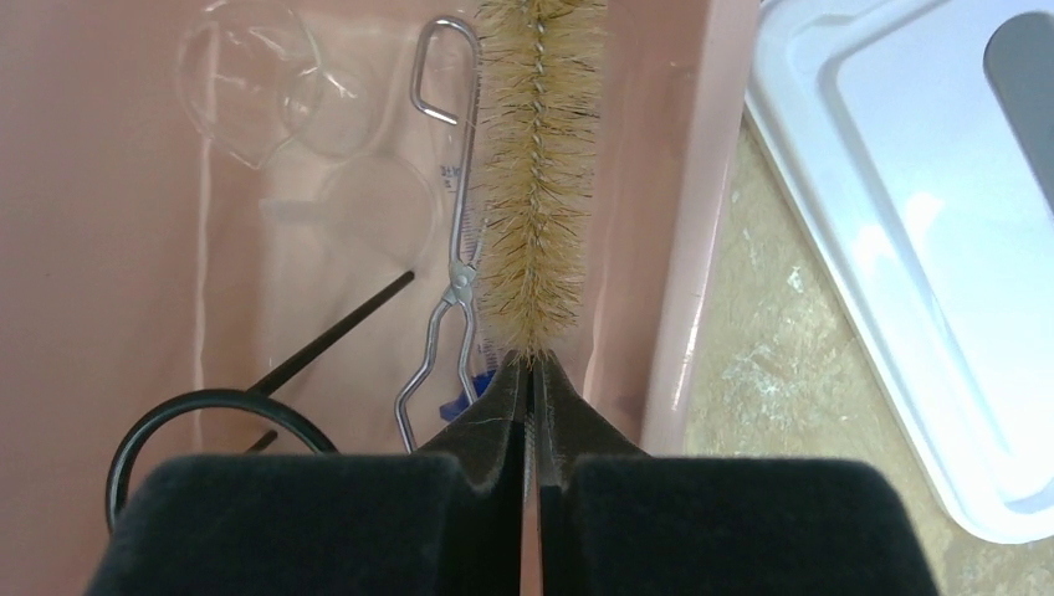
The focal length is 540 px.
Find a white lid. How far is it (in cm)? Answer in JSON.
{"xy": [920, 248], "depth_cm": 24.5}
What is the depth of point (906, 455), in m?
0.274
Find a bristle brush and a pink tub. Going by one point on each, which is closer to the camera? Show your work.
Bristle brush: pixel (535, 162), depth: about 13.1 cm
Pink tub: pixel (112, 186), depth: about 19.4 cm
Depths: 13.1 < 19.4
Closer to the camera: bristle brush
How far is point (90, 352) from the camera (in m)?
0.193
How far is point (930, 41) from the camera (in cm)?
23.4
